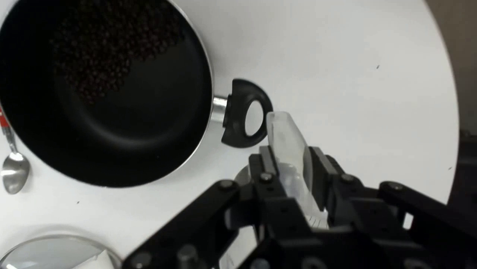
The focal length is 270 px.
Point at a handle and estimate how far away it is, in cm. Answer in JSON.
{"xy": [247, 92], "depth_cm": 32.8}
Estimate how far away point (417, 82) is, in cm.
43.4
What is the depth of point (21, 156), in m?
0.445
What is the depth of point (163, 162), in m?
0.400
